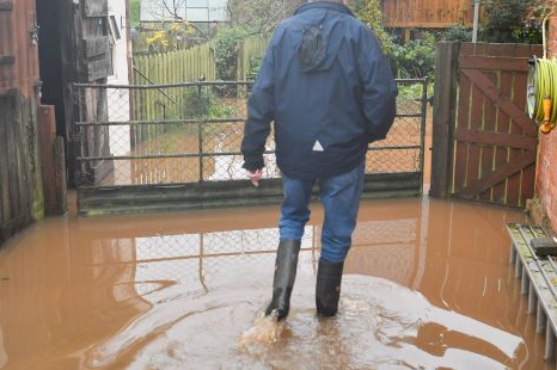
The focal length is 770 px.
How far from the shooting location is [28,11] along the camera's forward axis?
7395mm

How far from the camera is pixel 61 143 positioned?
7588 mm

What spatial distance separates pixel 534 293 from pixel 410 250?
1.69m

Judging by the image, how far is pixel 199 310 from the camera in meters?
5.10

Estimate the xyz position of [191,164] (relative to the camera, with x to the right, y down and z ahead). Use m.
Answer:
(-1.22, -0.29, 10.72)

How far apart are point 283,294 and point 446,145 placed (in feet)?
13.1

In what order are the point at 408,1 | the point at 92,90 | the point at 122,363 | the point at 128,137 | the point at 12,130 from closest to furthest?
1. the point at 122,363
2. the point at 12,130
3. the point at 92,90
4. the point at 128,137
5. the point at 408,1

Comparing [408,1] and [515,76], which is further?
[408,1]

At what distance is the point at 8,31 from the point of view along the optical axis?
695cm

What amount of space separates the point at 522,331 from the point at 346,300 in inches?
45.7

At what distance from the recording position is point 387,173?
26.9 feet

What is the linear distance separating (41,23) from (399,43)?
40.7 ft

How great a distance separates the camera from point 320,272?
16.1ft

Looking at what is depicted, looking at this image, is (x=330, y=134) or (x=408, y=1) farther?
(x=408, y=1)

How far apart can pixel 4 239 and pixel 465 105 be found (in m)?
4.72

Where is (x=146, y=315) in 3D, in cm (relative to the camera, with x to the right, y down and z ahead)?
(-87, 86, 507)

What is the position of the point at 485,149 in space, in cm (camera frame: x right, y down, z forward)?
(213, -36, 794)

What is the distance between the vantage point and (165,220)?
760 centimetres

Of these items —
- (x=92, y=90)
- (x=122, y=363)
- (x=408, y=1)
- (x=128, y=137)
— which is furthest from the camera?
(x=408, y=1)

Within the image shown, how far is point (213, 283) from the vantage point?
569 cm

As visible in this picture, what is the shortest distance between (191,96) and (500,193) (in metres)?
7.33

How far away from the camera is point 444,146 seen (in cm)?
818

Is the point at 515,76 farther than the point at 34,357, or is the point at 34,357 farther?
the point at 515,76
